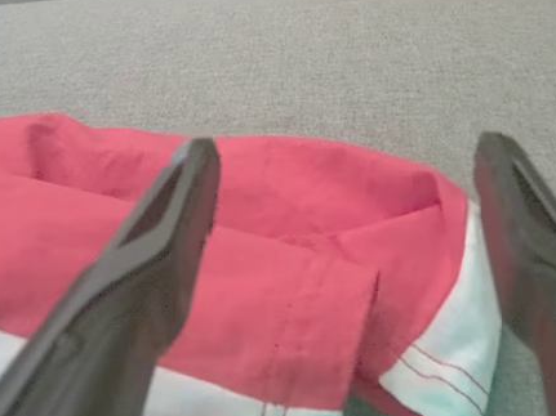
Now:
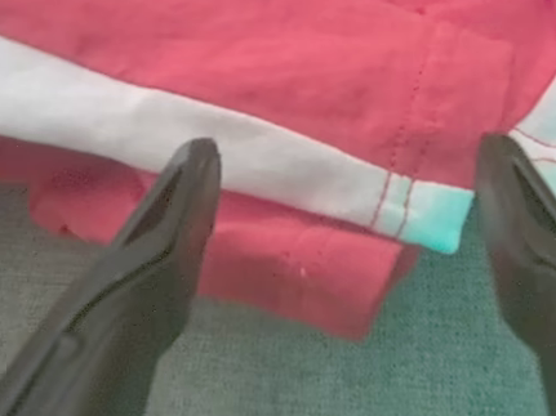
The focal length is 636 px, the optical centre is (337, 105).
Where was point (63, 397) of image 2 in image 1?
on the gripper
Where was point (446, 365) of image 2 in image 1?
out of view
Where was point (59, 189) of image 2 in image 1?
out of view
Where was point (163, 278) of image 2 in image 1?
on the gripper
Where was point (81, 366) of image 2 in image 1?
on the gripper
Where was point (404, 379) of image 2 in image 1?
out of view
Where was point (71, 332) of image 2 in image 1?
on the gripper
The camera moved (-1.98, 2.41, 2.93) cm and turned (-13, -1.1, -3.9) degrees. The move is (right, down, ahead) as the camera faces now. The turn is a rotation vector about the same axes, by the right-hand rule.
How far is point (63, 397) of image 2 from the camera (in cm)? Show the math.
In image 1: it moves with the camera, so can't triangulate
Estimated depth ≈ 6.4 cm
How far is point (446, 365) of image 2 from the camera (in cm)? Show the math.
In image 1: out of view, so can't triangulate
Estimated depth ≈ 14.2 cm
